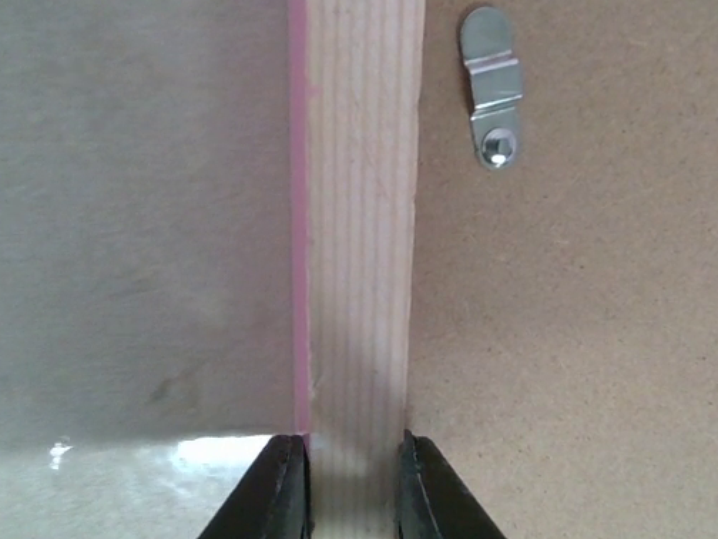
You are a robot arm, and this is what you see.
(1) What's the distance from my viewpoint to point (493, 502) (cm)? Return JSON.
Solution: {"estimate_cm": 11.9}
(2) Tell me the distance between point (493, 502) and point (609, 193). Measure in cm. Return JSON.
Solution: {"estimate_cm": 6.8}
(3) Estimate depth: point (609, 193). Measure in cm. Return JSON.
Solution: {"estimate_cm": 10.3}
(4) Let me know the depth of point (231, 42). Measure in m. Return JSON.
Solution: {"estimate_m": 0.083}
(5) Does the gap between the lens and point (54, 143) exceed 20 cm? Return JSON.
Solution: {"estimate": false}
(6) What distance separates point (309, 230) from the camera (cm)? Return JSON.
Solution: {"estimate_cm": 7.5}
